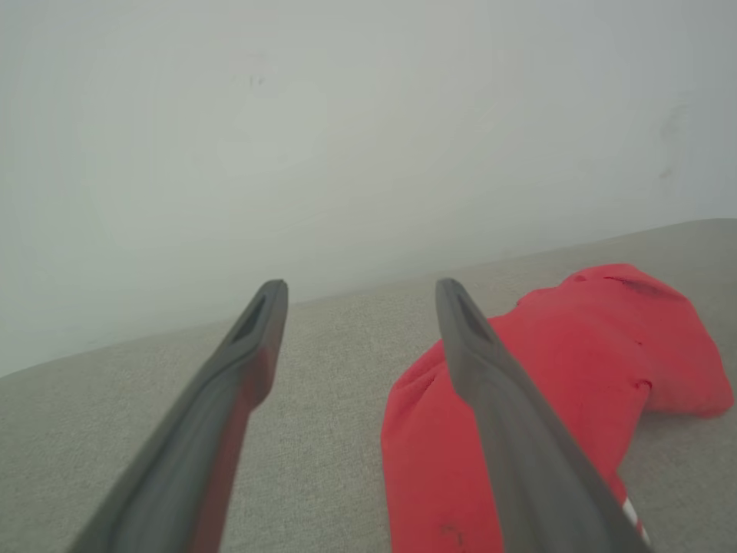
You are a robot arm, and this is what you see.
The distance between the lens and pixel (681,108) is 65.8 cm.
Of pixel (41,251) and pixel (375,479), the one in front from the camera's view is pixel (375,479).
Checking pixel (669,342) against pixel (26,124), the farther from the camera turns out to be pixel (26,124).
